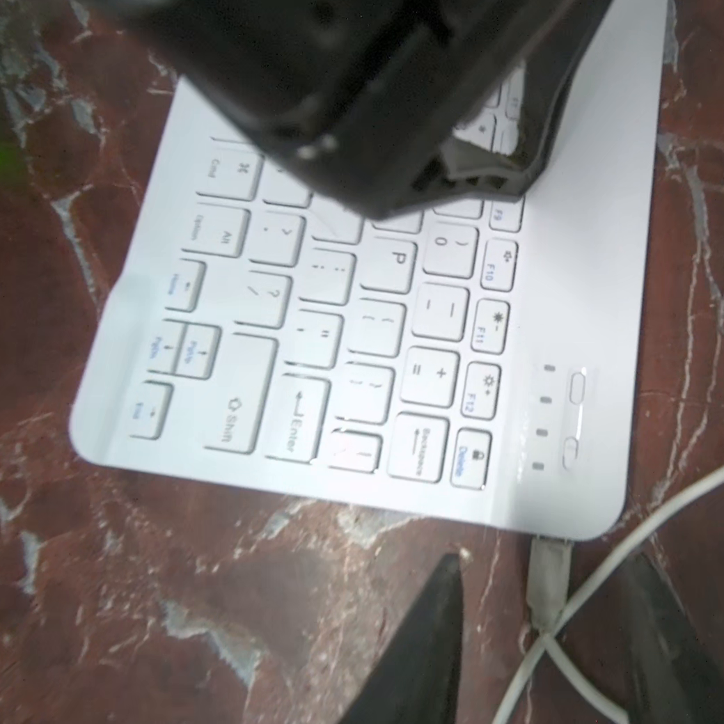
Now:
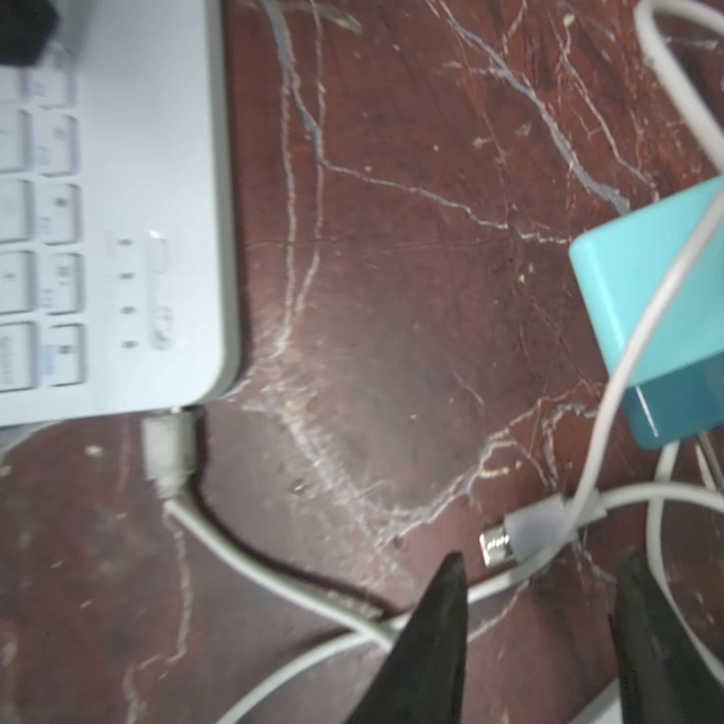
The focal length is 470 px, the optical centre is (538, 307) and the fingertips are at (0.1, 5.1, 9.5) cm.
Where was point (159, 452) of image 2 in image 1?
[546, 580]
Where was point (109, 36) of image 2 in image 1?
[562, 180]
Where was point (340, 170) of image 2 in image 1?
out of view
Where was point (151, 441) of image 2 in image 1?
[539, 567]
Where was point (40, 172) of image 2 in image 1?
[480, 284]
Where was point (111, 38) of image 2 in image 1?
[564, 183]
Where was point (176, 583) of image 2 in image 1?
[520, 716]
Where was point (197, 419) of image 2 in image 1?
[570, 551]
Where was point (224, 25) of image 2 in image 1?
[652, 190]
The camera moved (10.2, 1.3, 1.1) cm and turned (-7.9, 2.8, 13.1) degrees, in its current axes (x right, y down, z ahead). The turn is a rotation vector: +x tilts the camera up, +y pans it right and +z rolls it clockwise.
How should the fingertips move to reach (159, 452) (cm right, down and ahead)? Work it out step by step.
Same point in image 1: (546, 580)
Lens distortion: small
Corrected for the turn = (546, 580) rotated by (7.9, -2.8, -13.1) degrees = (574, 494)
Parallax in x = 574 − 159 = 415 px
Pixels from centre = 574 − 538 = 36 px
Depth = (focal length × move right − pixels from centre × move ahead) ÷ parallax = (470 × 10.2 − 36 × 1.1) ÷ 415 = (4794 − 39.6) ÷ 415 = 4754.4 ÷ 415 = 11.5 cm
Right of the camera ≈ -9.3 cm
Down from the camera ≈ 3.3 cm
From the fingertips = (right, down, depth) − fingertips = (-9.3, 3.3, 11.5) − (0.1, 5.1, 9.5) = (-9.4, -1.8, 2.0) cm
If I closed now, would that point be between the fingertips? no
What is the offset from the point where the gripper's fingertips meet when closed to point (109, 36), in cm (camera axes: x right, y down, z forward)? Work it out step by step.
Same point in image 1: (562, 180)
Lens distortion: small
Corrected for the turn = (562, 180) rotated by (7.9, -2.8, -13.1) degrees = (501, 108)
Parallax in x = 501 − 109 = 392 px
Pixels from centre = 501 − 538 = -37 px
Depth = (focal length × move right − pixels from centre × move ahead) ÷ parallax = (470 × 10.2 − (-37) × 1.1) ÷ 392 = (4794 − (-40.7)) ÷ 392 = 4834.7 ÷ 392 = 12.3 cm
Right of the camera ≈ -11.3 cm
Down from the camera ≈ -6.6 cm
From the fingertips = (right, down, depth) − fingertips = (-11.3, -6.6, 12.3) − (0.1, 5.1, 9.5) = (-11.4, -11.7, 2.8) cm
If I closed now, would that point be between the fingertips? no
